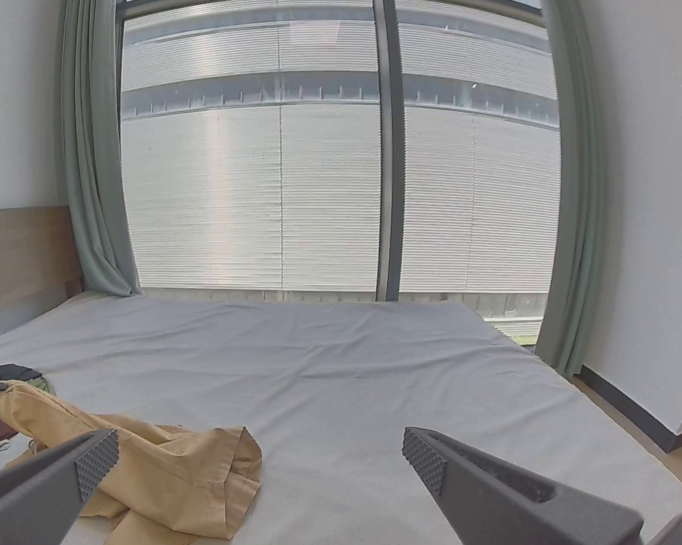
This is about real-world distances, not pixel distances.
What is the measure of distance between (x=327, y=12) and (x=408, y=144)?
0.833 meters

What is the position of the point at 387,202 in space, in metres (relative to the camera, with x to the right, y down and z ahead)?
(0.228, -0.329, 1.475)

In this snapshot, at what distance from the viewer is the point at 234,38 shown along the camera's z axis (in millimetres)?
1279

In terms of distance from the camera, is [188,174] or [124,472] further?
[188,174]

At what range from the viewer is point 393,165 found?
1.398 m

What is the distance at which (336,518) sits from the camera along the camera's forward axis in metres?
0.382

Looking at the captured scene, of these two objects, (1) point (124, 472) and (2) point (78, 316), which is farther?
(2) point (78, 316)

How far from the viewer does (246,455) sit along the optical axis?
1.490 ft

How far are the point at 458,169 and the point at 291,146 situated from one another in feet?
2.690

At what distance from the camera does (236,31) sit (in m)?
1.273

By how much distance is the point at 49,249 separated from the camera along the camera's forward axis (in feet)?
3.320

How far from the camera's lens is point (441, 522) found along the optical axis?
1.249ft

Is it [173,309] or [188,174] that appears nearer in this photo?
[173,309]

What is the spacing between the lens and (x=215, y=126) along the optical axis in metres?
1.342

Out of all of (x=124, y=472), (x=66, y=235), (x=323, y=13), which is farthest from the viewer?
(x=323, y=13)

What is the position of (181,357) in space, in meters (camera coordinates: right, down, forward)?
(-0.452, 0.252, 0.790)

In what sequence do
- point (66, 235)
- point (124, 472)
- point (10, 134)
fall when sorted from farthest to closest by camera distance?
point (66, 235) → point (10, 134) → point (124, 472)

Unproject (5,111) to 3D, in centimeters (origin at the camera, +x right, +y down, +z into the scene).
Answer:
(-137.7, -73.5, 70.7)

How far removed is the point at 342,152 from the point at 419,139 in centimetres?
37.8

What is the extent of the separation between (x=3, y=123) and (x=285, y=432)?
63.99 inches

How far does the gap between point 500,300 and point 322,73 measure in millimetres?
1471

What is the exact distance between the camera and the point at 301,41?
4.417 feet

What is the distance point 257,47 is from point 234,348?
4.749ft
